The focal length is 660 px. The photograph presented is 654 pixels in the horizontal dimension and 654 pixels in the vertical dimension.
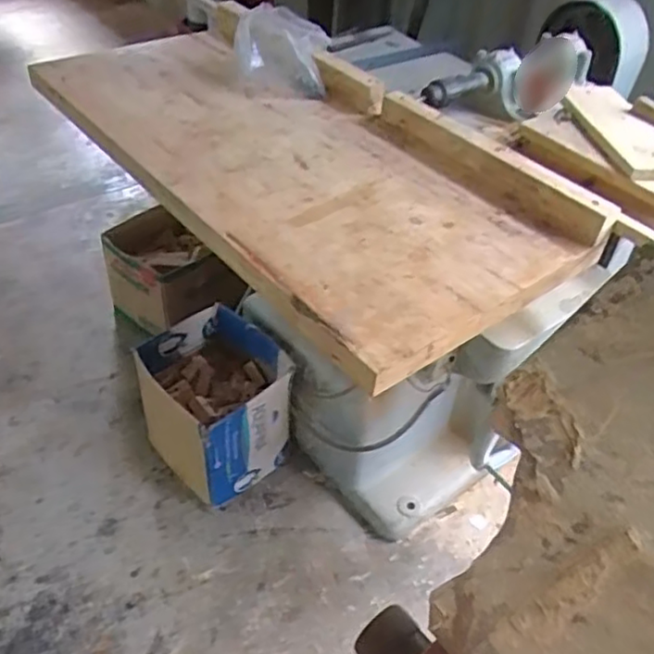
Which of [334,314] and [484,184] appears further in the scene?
[484,184]

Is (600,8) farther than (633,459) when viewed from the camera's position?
Yes

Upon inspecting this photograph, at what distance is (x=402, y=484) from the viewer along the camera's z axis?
4.958 feet

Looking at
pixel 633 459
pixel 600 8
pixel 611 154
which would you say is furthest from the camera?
pixel 600 8

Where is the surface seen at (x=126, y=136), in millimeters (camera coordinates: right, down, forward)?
(-320, -304, 1059)

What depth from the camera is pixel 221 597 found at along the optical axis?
1.351 meters

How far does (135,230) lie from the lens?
1873 millimetres

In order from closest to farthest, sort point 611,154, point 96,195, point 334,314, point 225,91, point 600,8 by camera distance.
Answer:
1. point 334,314
2. point 611,154
3. point 225,91
4. point 600,8
5. point 96,195

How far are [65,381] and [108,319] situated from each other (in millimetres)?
222

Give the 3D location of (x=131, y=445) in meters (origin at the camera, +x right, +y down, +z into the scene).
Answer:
(-0.472, 0.285, 1.601)

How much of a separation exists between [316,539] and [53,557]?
549mm

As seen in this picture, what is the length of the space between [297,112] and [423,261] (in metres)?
0.465

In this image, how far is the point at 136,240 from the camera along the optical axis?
1.874 m

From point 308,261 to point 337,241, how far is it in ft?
0.210

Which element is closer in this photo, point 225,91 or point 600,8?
point 225,91

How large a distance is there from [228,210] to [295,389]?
2.037ft

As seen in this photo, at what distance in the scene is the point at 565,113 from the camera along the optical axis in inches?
46.94

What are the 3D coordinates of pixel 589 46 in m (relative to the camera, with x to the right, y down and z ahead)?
(0.551, -0.588, 1.393)

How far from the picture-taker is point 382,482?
1.520 meters

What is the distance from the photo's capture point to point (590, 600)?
30.5 centimetres

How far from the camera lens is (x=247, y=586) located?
1.371 m

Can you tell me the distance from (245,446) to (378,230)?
674 mm

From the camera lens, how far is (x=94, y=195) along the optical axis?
2.357 meters
